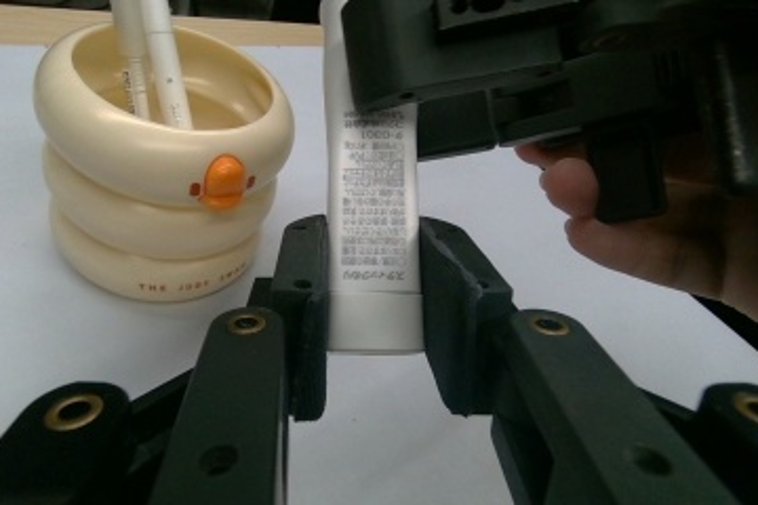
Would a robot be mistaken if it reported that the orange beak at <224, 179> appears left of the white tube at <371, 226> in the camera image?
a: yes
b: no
b
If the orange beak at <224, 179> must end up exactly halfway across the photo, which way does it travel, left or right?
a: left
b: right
b
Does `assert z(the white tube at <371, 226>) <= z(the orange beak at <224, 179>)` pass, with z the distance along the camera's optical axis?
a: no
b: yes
b
